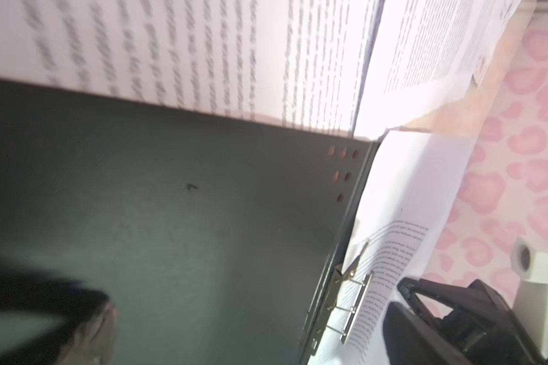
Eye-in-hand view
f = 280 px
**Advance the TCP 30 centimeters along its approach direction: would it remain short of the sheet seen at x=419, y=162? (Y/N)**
N

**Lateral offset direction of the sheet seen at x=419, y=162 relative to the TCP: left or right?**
right

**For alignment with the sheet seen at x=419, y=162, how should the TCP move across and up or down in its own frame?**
right 18.1 centimeters, then down 4.6 centimeters

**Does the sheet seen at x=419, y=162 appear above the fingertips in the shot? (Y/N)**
Y

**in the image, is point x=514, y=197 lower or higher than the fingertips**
higher

